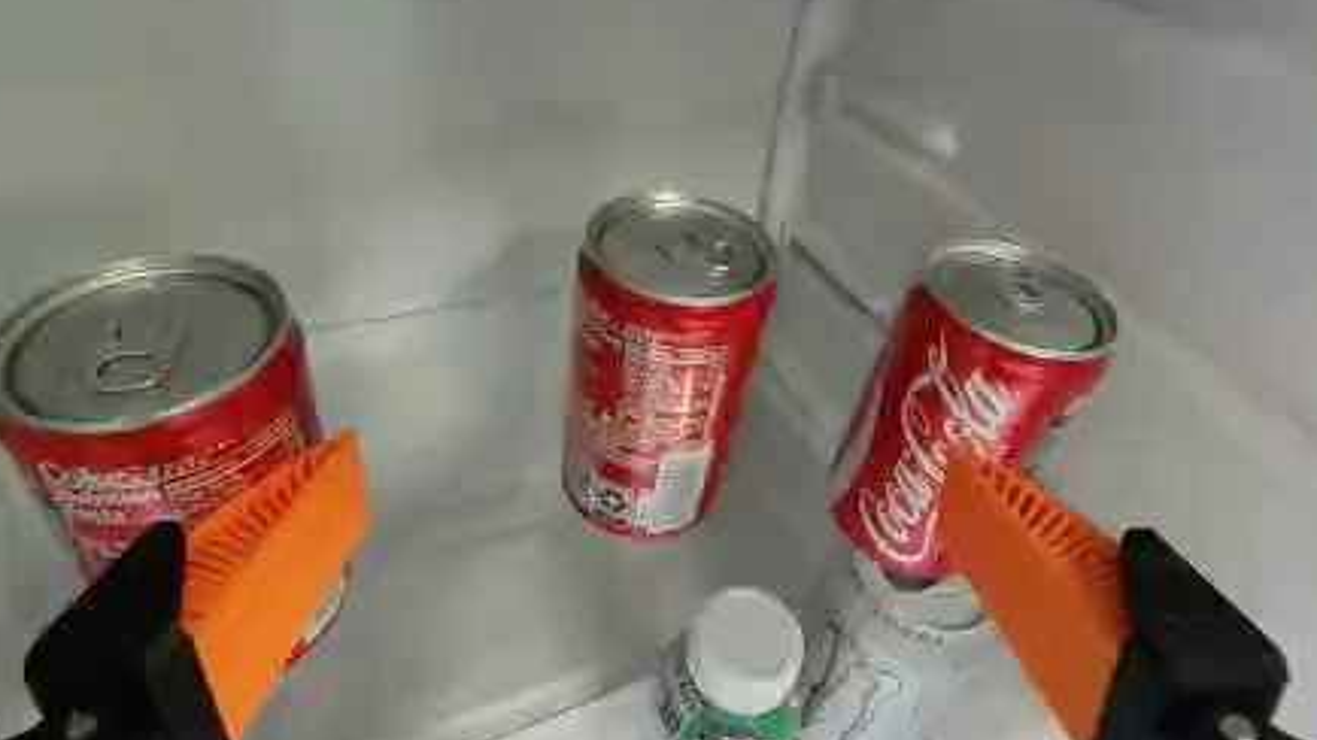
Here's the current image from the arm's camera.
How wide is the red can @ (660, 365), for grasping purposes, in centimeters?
The red can @ (660, 365): about 4.8 centimeters.
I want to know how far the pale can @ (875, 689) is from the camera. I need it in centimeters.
27.2 centimeters, roughly.
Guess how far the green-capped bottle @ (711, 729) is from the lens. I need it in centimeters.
That's 25.3 centimeters.
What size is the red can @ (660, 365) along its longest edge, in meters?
around 0.104 meters
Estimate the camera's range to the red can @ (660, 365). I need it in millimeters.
Around 185 millimeters.
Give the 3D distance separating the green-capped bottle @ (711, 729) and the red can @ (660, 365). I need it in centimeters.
It's about 15.1 centimeters.
